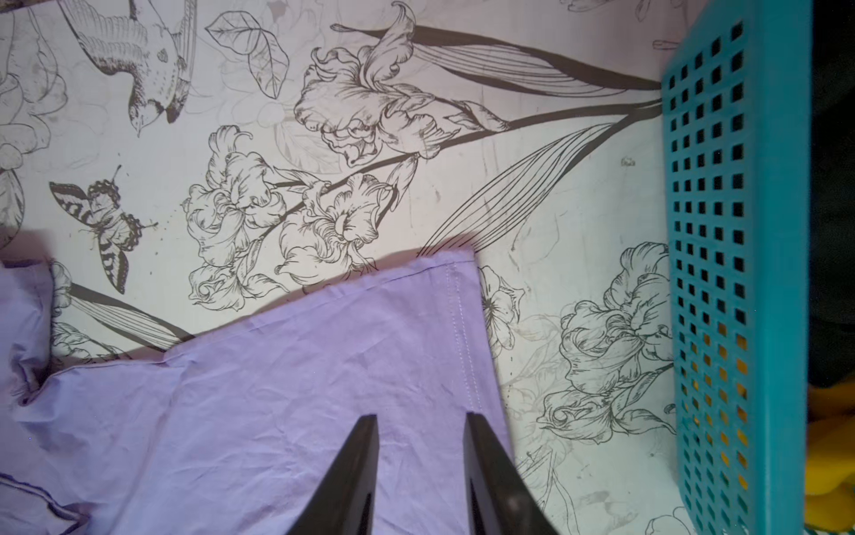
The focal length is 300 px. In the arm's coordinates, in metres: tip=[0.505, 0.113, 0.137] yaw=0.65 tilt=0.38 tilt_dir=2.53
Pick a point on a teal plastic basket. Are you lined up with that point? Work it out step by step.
Teal plastic basket: pixel (737, 75)
Spot straight below the gripper: (442, 320)
Offset right in the image ~ 0.113 m
Offset up in the image ~ 0.116 m
Image right, in the arm's axes = (cos(yaw), sin(yaw)) = (cos(0.65), sin(0.65)) = (0.796, 0.605)
Image up, in the arm's axes = (-sin(yaw), cos(yaw)) = (-0.605, 0.796)
Move = offset right * image right + offset up * image up = 0.113 * (0.796, 0.605) + 0.116 * (-0.605, 0.796) = (0.020, 0.161) m
Target = tip + move = (0.505, 0.113) + (0.020, 0.161) = (0.525, 0.274) m
Distance to move = sqrt(0.020**2 + 0.161**2) = 0.162 m
Lined up (within 0.02 m)? 0.162 >= 0.02, so no
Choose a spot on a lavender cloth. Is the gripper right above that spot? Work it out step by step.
Lavender cloth: pixel (197, 442)
Spot straight below the gripper: (442, 320)
Offset right in the image ~ -0.207 m
Offset up in the image ~ -0.110 m
Image right, in the arm's axes = (cos(yaw), sin(yaw)) = (cos(0.65), sin(0.65)) = (0.796, 0.605)
Image up, in the arm's axes = (-sin(yaw), cos(yaw)) = (-0.605, 0.796)
Move = offset right * image right + offset up * image up = -0.207 * (0.796, 0.605) + (-0.110) * (-0.605, 0.796) = (-0.098, -0.213) m
Target = tip + move = (0.505, 0.113) + (-0.098, -0.213) = (0.407, -0.100) m
Distance to move = sqrt((-0.098)**2 + (-0.213)**2) = 0.234 m
Lined up (within 0.02 m)? 0.234 >= 0.02, so no
